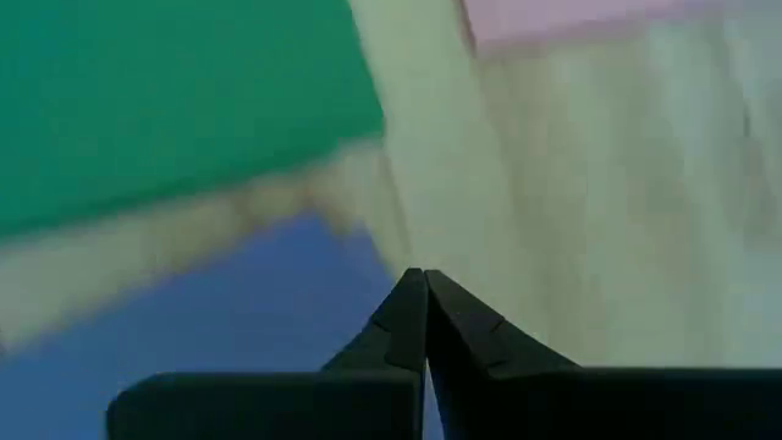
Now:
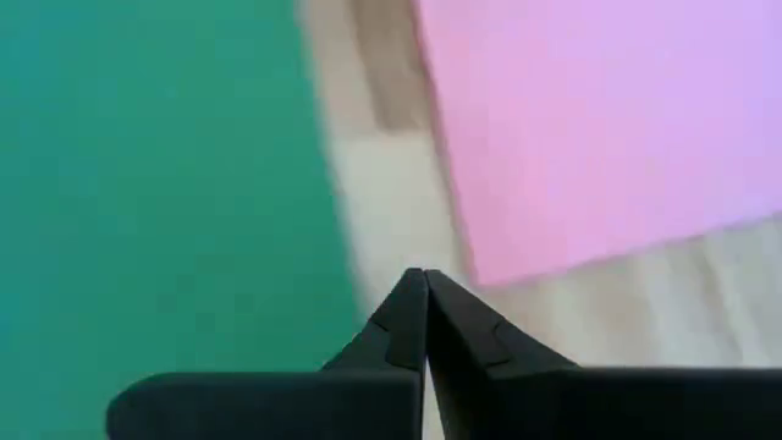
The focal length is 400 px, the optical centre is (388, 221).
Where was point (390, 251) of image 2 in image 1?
[395, 16]
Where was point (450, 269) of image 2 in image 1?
[457, 34]
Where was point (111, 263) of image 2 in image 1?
[131, 23]
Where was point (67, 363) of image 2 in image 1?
[106, 111]
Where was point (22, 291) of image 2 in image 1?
[55, 47]
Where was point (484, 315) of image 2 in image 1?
on the gripper
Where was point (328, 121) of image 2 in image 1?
out of view
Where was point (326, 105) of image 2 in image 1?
out of view
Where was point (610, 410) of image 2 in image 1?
on the gripper
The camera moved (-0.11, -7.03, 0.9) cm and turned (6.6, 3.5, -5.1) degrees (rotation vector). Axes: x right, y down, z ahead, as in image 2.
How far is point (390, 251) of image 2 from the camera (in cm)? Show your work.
Same point in image 1: (395, 16)
Lens distortion: small
Without the rotation = (395, 16) rotated by (-6.6, -3.5, 5.1) degrees = (386, 71)
Parallax in y = 71 - 251 = -180 px
Pixels from centre = 71 - 221 = -150 px
Depth = (focal length * move down - pixels from centre * move ahead) / parallax = (400 * (-7.03) - (-150) * 0.9) / (-180) = (-2812 - (-135)) / (-180) = -2677 / (-180) = 14.9 cm
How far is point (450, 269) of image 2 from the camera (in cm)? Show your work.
Same point in image 1: (457, 34)
Lens distortion: small
Without the rotation = (457, 34) rotated by (-6.6, -3.5, 5.1) degrees = (443, 94)
Parallax in y = 94 - 269 = -175 px
Pixels from centre = 94 - 221 = -127 px
Depth = (focal length * move down - pixels from centre * move ahead) / parallax = (400 * (-7.03) - (-127) * 0.9) / (-175) = (-2812 - (-114.3)) / (-175) = -2697.7 / (-175) = 15.4 cm
